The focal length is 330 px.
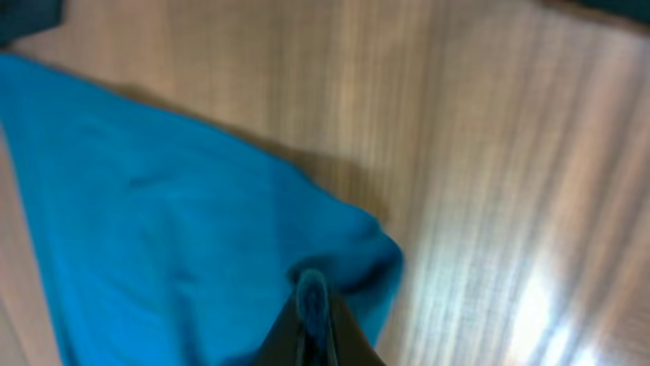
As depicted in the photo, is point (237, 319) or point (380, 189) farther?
point (237, 319)

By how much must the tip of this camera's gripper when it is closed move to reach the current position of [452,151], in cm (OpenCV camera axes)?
(6.6, -5.0, 7.2)

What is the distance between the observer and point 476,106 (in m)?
0.155

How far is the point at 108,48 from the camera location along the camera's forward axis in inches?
9.16

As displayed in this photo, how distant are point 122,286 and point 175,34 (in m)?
0.256

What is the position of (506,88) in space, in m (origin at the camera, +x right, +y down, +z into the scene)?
(0.084, -0.042, 0.149)

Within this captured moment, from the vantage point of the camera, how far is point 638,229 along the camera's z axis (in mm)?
147

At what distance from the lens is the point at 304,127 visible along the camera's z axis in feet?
0.637

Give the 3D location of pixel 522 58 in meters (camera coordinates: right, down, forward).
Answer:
(0.088, -0.054, 0.143)

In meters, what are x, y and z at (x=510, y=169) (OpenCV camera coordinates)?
(0.091, -0.006, 0.159)

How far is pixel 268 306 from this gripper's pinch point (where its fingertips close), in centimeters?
17.6

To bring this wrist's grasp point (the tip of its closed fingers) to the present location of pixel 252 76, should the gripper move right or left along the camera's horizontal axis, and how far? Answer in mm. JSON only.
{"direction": "left", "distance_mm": 41}

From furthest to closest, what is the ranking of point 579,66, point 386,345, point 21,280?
point 21,280, point 386,345, point 579,66

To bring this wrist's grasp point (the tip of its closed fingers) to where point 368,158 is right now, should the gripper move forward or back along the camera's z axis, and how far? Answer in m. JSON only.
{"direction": "forward", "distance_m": 0.090}

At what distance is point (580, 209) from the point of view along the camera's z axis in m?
0.153

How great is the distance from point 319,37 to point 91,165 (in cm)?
23.4

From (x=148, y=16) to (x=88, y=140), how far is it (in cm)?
12.7

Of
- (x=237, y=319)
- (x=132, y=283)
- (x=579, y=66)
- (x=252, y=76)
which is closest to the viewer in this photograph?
(x=579, y=66)

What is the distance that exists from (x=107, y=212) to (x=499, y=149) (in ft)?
1.037

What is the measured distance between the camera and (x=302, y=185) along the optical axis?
0.207 metres

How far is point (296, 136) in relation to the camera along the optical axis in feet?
0.648

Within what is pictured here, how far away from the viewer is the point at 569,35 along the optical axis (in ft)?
0.440

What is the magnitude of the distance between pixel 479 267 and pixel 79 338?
470 mm

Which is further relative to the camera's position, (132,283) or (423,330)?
(132,283)

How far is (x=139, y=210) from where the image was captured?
278 millimetres

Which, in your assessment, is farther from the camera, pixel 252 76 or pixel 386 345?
pixel 386 345

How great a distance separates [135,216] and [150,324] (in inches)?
4.97
